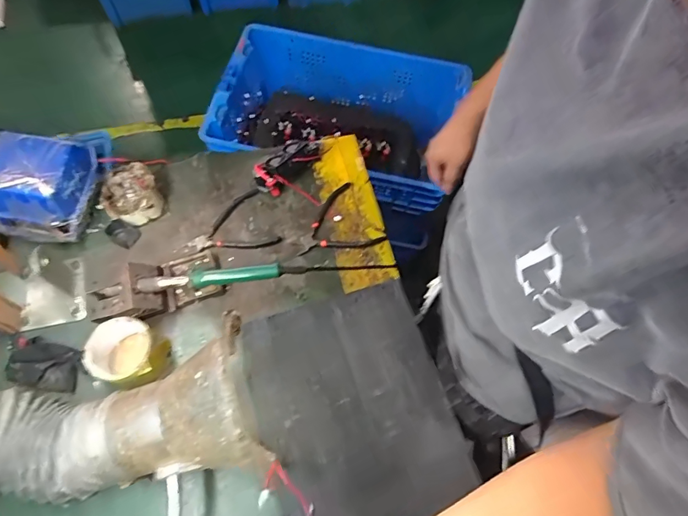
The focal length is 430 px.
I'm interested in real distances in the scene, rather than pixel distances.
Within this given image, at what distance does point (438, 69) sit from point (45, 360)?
3.355 feet

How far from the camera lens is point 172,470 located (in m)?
0.49

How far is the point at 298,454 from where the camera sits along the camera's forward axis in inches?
22.70

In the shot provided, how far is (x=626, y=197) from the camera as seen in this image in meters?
0.21

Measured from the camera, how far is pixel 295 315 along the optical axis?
0.66m

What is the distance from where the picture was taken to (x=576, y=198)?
24.7cm

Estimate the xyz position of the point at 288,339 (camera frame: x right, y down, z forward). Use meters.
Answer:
(-0.083, 0.121, 0.637)

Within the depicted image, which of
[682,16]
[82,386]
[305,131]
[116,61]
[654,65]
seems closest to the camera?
[682,16]

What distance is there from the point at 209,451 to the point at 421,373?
310 millimetres

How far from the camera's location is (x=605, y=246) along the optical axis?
0.22 meters

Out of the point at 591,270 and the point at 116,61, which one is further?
the point at 116,61

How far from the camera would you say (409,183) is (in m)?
0.94

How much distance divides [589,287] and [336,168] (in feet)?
1.95

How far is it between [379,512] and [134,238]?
54.3cm

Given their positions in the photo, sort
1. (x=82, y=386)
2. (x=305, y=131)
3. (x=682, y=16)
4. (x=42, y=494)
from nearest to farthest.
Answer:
1. (x=682, y=16)
2. (x=42, y=494)
3. (x=82, y=386)
4. (x=305, y=131)

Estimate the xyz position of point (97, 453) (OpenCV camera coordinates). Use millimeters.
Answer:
(-277, 220, 484)

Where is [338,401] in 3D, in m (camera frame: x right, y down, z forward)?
(-0.008, 0.204, 0.612)

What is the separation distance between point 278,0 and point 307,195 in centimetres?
164.0

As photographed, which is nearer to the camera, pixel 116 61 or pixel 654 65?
pixel 654 65

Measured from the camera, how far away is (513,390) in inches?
19.24

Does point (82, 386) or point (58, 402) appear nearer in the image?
point (58, 402)

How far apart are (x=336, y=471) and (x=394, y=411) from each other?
0.11m

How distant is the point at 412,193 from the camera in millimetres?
971
